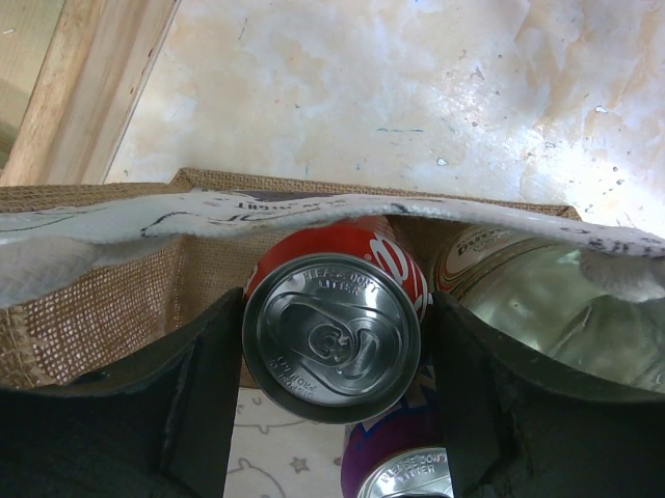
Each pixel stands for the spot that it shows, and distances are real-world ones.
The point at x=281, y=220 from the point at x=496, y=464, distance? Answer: approximately 6.5 cm
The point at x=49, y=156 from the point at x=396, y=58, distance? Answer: approximately 17.6 cm
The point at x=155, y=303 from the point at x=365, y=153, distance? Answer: approximately 13.1 cm
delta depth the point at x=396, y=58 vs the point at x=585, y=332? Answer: approximately 11.1 cm
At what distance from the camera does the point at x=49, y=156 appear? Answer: approximately 18.6 cm
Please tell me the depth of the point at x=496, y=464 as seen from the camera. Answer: approximately 8.1 cm
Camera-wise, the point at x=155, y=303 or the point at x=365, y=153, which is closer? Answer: the point at x=155, y=303
